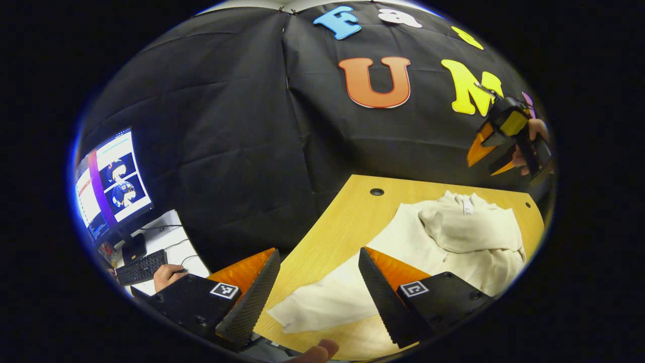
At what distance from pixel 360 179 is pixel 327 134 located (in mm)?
276

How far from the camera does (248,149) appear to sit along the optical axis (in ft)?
1.980

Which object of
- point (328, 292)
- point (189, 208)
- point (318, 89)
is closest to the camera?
point (328, 292)

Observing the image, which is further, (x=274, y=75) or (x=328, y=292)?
(x=274, y=75)

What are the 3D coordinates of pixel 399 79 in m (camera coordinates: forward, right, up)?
(0.454, 0.310, 0.472)

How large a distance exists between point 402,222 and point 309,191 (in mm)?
574

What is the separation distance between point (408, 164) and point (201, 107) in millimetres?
869

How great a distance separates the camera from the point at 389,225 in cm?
37.2

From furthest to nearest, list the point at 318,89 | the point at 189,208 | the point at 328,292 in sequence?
the point at 318,89 > the point at 189,208 > the point at 328,292

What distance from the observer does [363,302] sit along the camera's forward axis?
0.193m

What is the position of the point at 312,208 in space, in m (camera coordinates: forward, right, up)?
(0.913, -0.054, -0.158)

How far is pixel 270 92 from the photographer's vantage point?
58.4cm

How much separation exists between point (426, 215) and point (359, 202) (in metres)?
0.218

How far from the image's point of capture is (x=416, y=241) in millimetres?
299

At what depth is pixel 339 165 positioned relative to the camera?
29.77 inches

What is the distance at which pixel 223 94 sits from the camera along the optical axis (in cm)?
45.2

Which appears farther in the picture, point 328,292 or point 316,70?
point 316,70

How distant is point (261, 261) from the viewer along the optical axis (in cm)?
10.8

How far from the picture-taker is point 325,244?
34.5 centimetres

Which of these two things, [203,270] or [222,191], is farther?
[222,191]

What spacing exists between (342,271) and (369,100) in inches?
26.32

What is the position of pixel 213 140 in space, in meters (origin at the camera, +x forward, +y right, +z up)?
(0.494, -0.413, 0.189)

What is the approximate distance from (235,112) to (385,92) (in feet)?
1.980
